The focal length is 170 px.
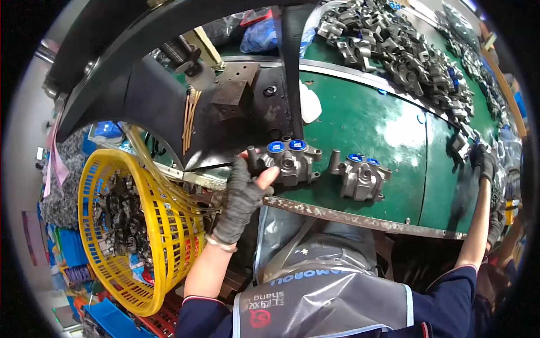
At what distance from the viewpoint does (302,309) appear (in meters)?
0.16

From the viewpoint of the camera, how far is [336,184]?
290 mm

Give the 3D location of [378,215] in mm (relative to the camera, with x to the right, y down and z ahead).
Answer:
(202, 75, 271)

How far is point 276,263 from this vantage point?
13.83 inches

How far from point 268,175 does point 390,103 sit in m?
0.31

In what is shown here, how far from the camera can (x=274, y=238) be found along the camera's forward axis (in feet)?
1.45

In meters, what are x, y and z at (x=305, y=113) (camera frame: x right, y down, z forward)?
(0.063, -0.110, 0.289)

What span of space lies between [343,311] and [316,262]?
0.15 m

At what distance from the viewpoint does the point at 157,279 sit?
250 millimetres

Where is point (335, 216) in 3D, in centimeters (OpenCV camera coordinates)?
(11.4, 7.2, 28.3)

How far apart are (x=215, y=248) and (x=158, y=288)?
196 mm

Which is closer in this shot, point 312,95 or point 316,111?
point 312,95

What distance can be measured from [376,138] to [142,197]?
483 mm

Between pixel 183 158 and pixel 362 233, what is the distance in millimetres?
505

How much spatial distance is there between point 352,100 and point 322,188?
0.633ft

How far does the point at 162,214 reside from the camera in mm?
337

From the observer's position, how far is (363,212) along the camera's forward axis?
279 mm

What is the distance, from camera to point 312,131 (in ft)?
1.02

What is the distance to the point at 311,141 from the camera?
0.31 m
